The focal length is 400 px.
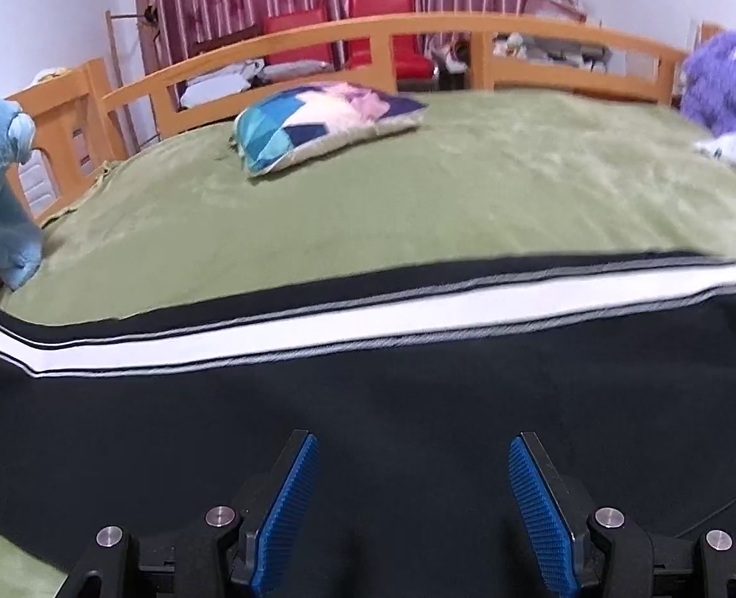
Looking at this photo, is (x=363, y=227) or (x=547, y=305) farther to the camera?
(x=363, y=227)

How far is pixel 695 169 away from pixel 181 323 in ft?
2.879

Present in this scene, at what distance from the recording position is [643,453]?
0.160 m

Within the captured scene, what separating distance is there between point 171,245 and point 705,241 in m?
0.689

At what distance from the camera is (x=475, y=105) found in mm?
860

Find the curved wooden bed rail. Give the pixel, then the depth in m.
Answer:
[432,26], 0.870 m

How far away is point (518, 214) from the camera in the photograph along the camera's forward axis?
0.432 meters

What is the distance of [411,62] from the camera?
5.318 feet

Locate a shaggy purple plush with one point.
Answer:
(727, 81)

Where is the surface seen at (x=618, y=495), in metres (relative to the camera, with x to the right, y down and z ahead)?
(0.121, 0.094, 0.147)

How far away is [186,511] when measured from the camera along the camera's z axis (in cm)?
18.2

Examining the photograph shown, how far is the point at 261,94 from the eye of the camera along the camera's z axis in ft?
3.253

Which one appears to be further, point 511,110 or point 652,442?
point 511,110

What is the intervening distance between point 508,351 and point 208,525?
8.06 inches

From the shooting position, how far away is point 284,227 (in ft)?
1.550

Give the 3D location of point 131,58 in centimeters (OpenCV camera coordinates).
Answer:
(-159.2, -160.8, 191.3)

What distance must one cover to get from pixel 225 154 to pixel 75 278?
449 mm

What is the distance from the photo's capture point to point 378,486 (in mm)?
180

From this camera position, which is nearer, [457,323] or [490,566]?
[490,566]

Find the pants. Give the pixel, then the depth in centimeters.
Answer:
[406,402], 21.9 centimeters
